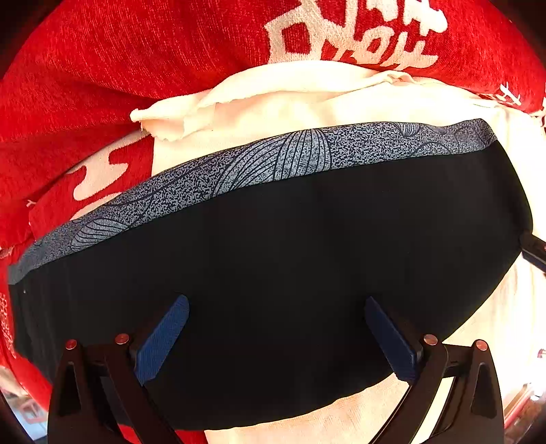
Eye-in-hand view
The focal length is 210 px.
relative depth the cream cloth at <307, 102> wrt the black pants at <290, 273> (centimeters) = 4
pixel <325, 372> compared to pixel <288, 202>, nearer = pixel <325, 372>
straight-line distance pixel <329, 289> to pixel <443, 175> (centimeters) = 14
pixel <113, 188> observed depth (centimeters) = 17
greater camera distance (pixel <329, 289>, pixel <448, 170>) = pixel <448, 170>
est. distance the black pants at <290, 273> to the cream cloth at <307, 102> (centimeters) = 14
range to pixel <163, 138> (centimeters) = 16
